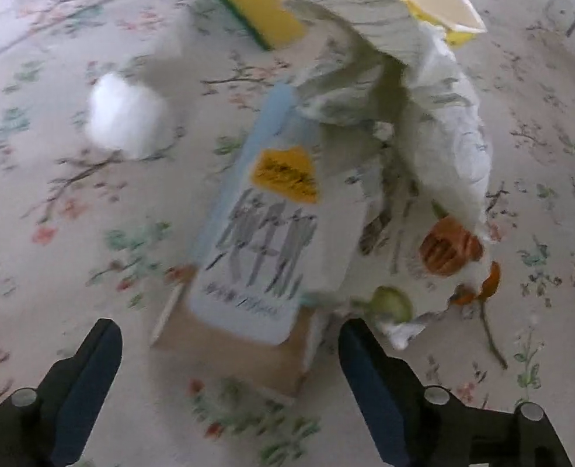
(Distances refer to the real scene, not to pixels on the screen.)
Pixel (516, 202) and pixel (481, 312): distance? 8 cm
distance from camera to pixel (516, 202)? 19 cm
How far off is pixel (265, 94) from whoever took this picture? 19 cm
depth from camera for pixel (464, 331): 15 cm
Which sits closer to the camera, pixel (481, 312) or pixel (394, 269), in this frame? Pixel (394, 269)
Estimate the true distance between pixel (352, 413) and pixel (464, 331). 7 cm
